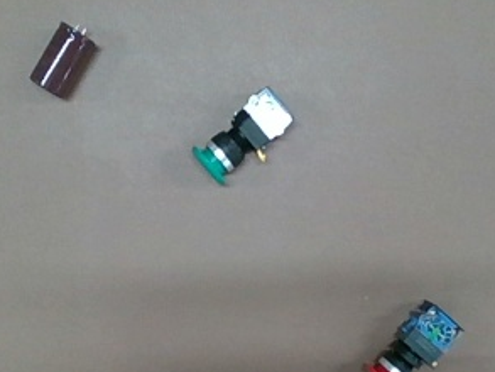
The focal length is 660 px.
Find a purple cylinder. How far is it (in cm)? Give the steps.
Position in the image: (68, 54)
Edges: (47, 91), (82, 29)
Size in pixels = √((82 - 47)² + (91 - 29)²) = 71 px
Real size ≈ 5.4 cm
Distance from the camera = focal length · real size / size in pixels = 660 · 5.4 / 71 = 50.2 cm
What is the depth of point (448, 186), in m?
0.536
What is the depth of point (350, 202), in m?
0.539
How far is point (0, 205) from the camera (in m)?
0.541
